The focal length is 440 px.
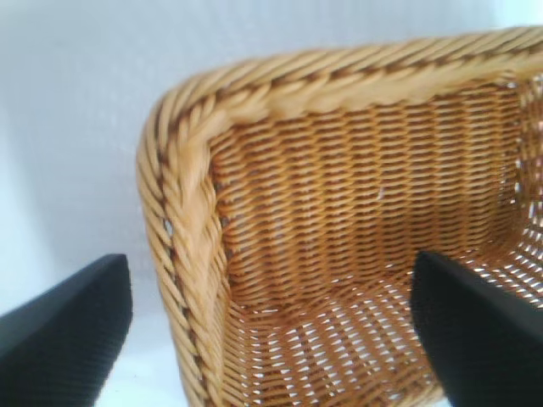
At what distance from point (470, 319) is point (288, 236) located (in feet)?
0.564

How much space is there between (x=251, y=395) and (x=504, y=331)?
0.185 metres

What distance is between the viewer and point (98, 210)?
0.786 feet

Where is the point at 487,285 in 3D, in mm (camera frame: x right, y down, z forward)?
(47, 21, 99)

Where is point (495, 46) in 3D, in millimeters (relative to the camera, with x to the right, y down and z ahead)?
(98, -66, 198)

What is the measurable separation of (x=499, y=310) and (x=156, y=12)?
204 mm

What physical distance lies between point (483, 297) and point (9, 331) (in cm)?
9.2

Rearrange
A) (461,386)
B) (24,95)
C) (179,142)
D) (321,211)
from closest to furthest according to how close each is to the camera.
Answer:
(461,386) → (179,142) → (24,95) → (321,211)

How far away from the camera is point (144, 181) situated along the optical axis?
0.162 meters

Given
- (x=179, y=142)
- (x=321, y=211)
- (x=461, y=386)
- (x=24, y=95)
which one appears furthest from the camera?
(x=321, y=211)

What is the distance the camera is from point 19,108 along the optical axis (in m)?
0.214

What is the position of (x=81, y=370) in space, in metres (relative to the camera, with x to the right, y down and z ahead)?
(-0.042, 0.039, 0.096)

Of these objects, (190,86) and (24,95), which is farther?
(24,95)

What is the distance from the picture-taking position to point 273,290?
0.271 meters

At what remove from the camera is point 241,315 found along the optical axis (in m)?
0.269

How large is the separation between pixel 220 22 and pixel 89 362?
7.25 inches

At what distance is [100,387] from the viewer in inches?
4.19

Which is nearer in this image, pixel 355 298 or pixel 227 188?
pixel 227 188

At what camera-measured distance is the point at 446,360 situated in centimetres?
10.5

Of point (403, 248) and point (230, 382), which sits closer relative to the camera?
point (230, 382)

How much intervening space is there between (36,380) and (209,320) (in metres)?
0.118

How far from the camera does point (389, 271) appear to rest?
29.1 centimetres

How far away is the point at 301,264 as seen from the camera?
272 mm
